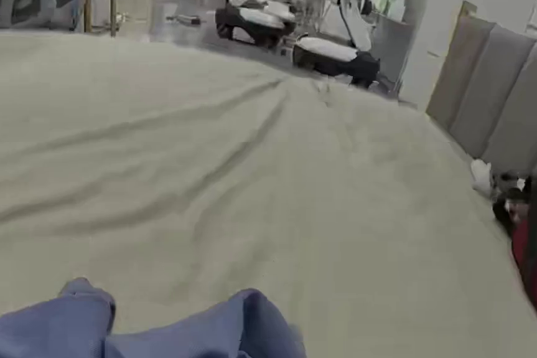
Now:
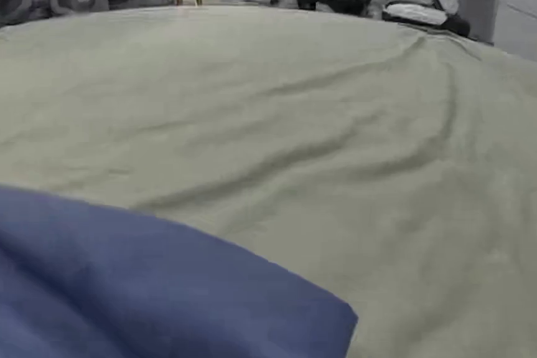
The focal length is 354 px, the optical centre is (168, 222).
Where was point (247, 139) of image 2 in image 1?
[4, 190]
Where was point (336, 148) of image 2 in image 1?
[68, 203]
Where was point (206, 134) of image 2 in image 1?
out of view
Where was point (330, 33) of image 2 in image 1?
[173, 76]
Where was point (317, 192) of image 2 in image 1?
[24, 242]
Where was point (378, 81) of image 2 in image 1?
[171, 133]
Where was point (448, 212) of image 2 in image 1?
[134, 267]
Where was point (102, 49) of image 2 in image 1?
out of view
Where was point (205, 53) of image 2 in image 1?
[36, 95]
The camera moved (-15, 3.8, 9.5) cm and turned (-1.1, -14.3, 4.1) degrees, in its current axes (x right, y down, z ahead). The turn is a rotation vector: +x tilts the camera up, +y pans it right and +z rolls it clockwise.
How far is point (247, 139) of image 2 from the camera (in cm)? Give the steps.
In image 1: (4, 190)
Lens distortion: too large to triangulate
Depth ≈ 28.4 cm
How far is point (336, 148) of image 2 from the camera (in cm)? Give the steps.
In image 1: (68, 203)
Lens distortion: too large to triangulate
Depth ≈ 26.4 cm
